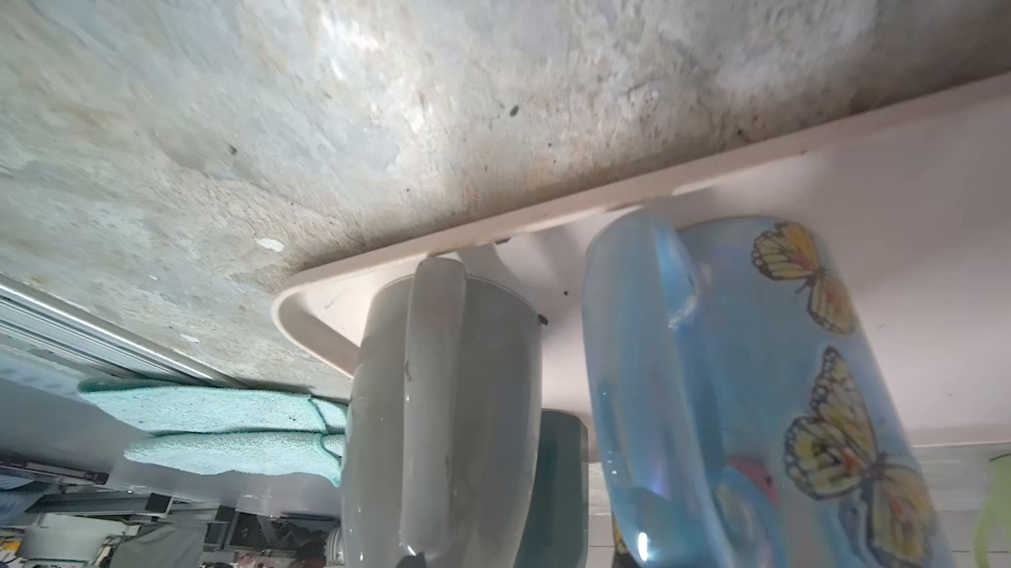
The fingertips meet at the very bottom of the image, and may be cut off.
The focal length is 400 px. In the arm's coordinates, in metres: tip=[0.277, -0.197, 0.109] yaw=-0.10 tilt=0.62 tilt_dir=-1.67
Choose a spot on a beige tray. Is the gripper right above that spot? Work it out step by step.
Beige tray: at (954, 192)
Going straight down, the gripper lands at: (522, 241)
Gap right in the image ≈ 0.119 m
Gap up in the image ≈ 0.027 m
Image right, in the arm's axes = (cos(yaw), sin(yaw)) = (cos(-0.10), sin(-0.10)) = (0.995, -0.100)
Image up, in the arm's axes = (-sin(yaw), cos(yaw)) = (0.100, 0.995)
Move = gap right × image right + gap up × image up = 0.119 × (0.995, -0.100) + 0.027 × (0.100, 0.995) = (0.121, 0.015) m
Target = tip + move = (0.277, -0.197) + (0.121, 0.015) = (0.398, -0.182) m
Distance to move = √(0.121² + 0.015²) = 0.122 m
Lined up (within 0.02 m)? 0.122 ≥ 0.02, so no
